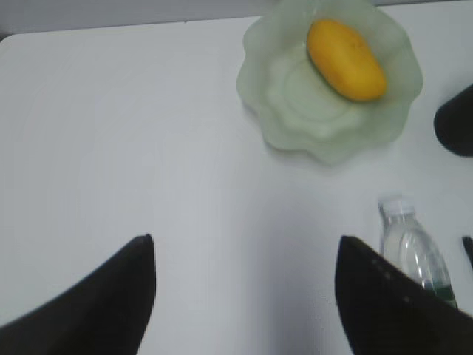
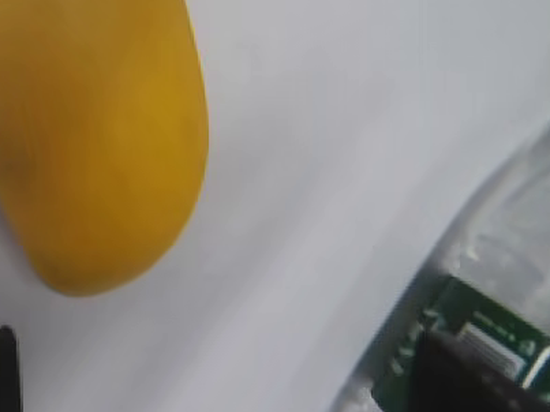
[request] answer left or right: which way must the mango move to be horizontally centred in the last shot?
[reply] right
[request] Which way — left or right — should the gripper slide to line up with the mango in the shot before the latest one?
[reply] right
